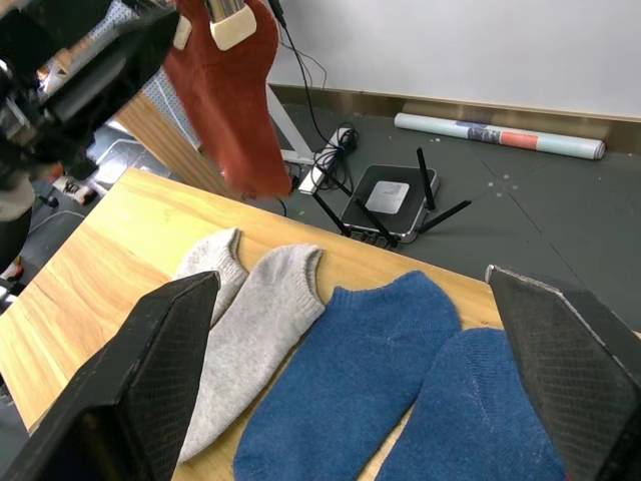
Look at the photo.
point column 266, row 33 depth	0.242 meters
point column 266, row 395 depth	0.297 meters
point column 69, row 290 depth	0.494 meters
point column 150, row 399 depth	0.065 meters
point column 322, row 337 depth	0.297 meters
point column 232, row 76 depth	0.252 meters
